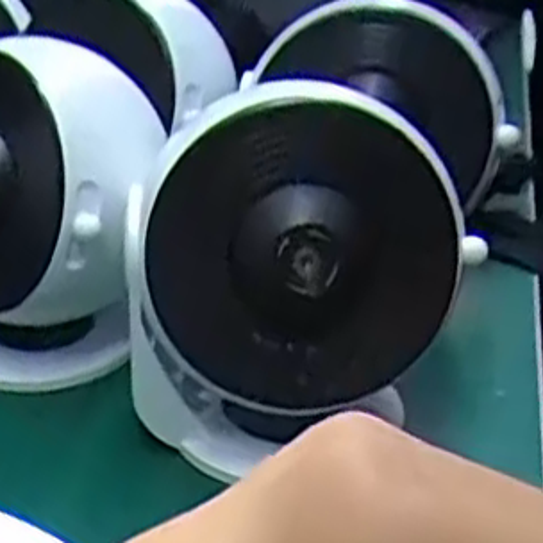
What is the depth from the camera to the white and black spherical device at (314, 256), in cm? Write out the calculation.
Edge pixels: (246, 87), (246, 474)
True size across the view ≈ 13.1 cm
Size in the image = 474 - 87 = 387 px
Focal length ≈ 1040 px
Distance = focal length * true size / size in the image = 1040 * 13.1 / 387 = 35.2 cm
